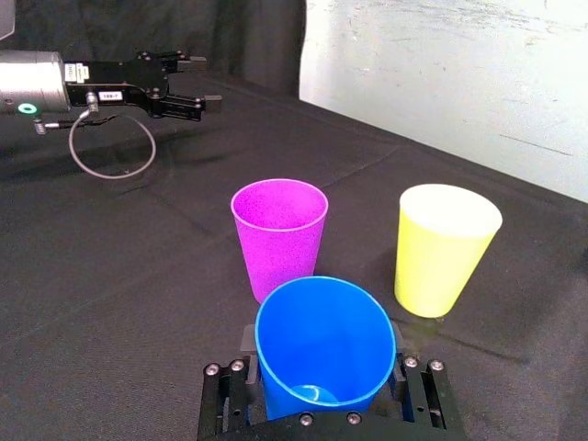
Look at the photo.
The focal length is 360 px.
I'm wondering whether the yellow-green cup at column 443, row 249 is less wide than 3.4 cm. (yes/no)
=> no
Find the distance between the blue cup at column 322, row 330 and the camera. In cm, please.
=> The blue cup at column 322, row 330 sits about 18.2 cm away.
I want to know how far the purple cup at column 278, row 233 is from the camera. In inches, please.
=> That's 8.4 in.
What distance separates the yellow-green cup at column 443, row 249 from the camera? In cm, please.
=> Somewhere near 21.8 cm.
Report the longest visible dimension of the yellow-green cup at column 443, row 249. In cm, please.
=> Looks like 9.4 cm.
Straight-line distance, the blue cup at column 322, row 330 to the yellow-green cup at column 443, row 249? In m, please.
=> Somewhere around 0.092 m.
